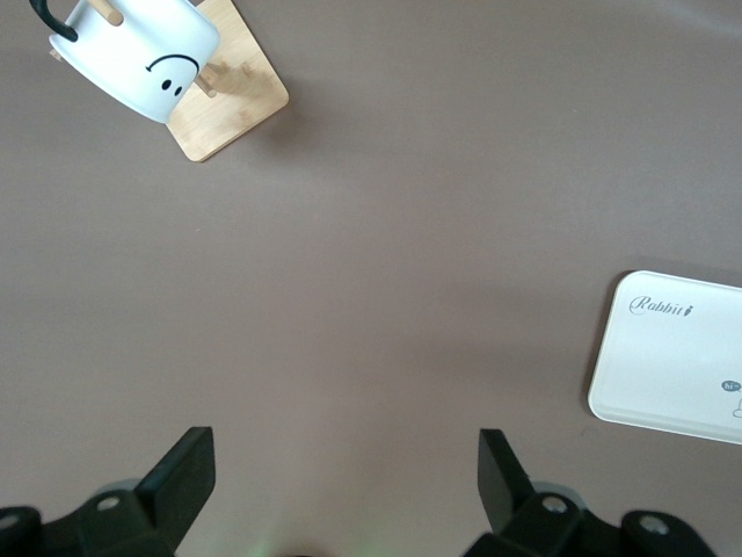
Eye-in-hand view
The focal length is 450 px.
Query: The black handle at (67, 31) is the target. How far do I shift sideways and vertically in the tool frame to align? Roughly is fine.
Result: 21 centimetres left, 22 centimetres up
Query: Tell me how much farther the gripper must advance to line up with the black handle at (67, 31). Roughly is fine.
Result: ~17 centimetres
